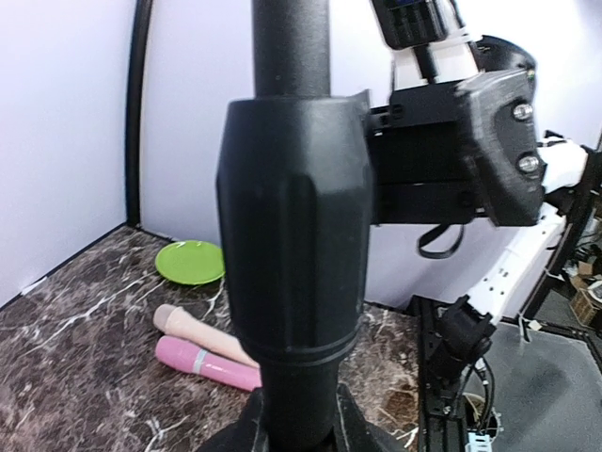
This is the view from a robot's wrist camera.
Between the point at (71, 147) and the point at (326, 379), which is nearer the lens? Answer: the point at (326, 379)
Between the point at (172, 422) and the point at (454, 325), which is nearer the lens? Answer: the point at (172, 422)
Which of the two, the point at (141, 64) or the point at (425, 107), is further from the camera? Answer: the point at (141, 64)
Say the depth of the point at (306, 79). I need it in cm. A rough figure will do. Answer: 4 cm
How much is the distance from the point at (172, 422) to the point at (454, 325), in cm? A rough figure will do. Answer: 41 cm
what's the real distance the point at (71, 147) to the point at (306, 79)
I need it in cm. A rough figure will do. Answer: 68 cm
